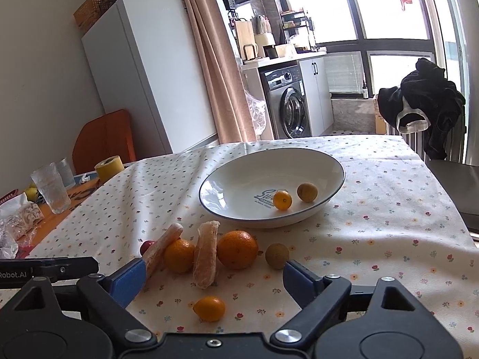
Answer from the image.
To grasp the small orange fruit seen at (237, 247), the gripper must open about 42 mm.
For the white plate seen at (239, 192) versus the small orange fruit seen at (237, 247), the deeper object is the white plate.
Measured from the camera, the farther of the brownish round fruit seen at (277, 255) and the yellow tape roll seen at (110, 166) is the yellow tape roll.
The Euclidean distance from the small orange fruit seen at (237, 247) to the brownish round fruit seen at (277, 255) measures 41 mm.
